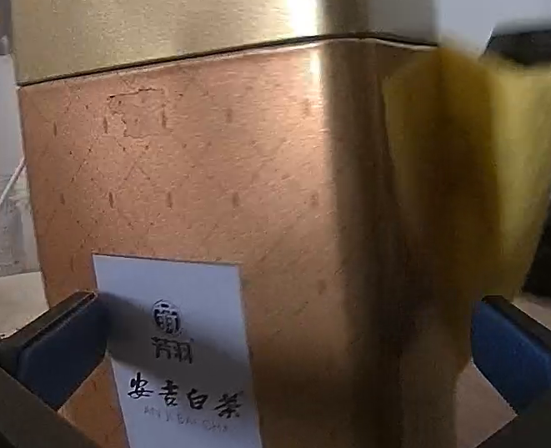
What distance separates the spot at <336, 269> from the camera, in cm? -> 11.5
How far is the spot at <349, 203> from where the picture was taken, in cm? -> 11.3
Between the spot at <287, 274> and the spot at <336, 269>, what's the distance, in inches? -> 0.4
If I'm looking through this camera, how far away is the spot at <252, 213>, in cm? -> 11.7
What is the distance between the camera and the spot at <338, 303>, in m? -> 0.116
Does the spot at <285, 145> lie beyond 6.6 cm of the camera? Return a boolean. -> true
